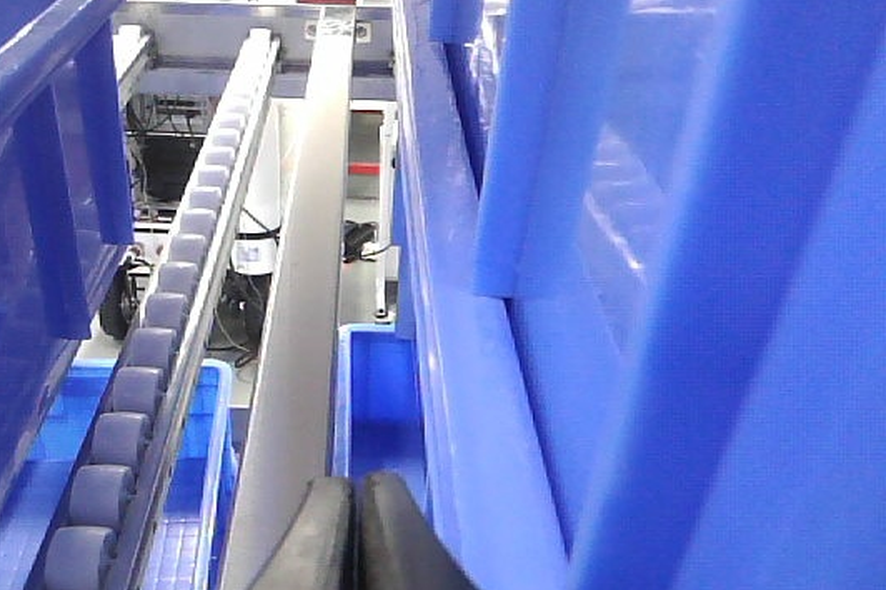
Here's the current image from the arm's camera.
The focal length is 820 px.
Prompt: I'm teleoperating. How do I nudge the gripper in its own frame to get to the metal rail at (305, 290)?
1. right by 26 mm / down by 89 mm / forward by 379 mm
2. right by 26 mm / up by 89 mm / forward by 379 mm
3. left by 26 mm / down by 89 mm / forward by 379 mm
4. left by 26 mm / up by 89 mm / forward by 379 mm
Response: 3. left by 26 mm / down by 89 mm / forward by 379 mm

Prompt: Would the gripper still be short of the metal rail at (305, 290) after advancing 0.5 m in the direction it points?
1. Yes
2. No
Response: 2. No

